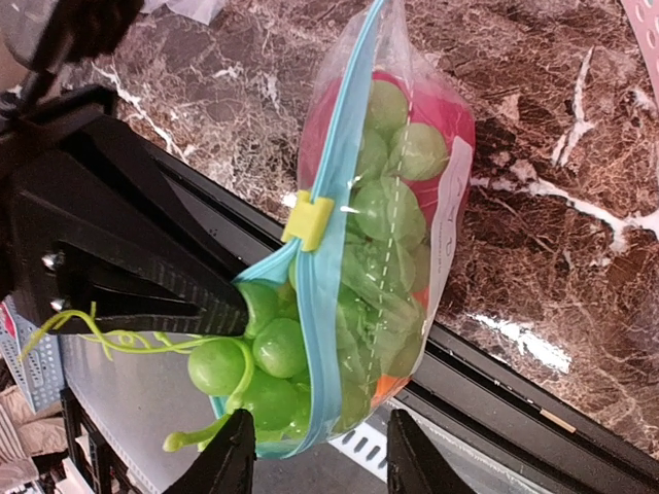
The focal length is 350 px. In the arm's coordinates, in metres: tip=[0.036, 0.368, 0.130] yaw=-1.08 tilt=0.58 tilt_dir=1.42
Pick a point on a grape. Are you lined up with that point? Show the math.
Grape: pixel (419, 153)
Going straight down, the gripper lands at: (329, 417)
Gap right in the picture ≈ 0.019 m
Gap up in the picture ≈ 0.078 m
Picture right, in the arm's axes = (cos(yaw), sin(yaw)) = (cos(-1.08), sin(-1.08)) = (0.471, -0.882)
Picture up, in the arm's axes = (-sin(yaw), cos(yaw)) = (0.882, 0.471)
Move = gap right · picture right + gap up · picture up = 0.019 · (0.471, -0.882) + 0.078 · (0.882, 0.471) = (0.078, 0.020) m
New position = tip + move = (0.036, 0.368) + (0.078, 0.020) = (0.114, 0.388) m
Length of the move = √(0.078² + 0.020²) = 0.081 m
Lined up (within 0.02 m)? 0.081 ≥ 0.02, so no
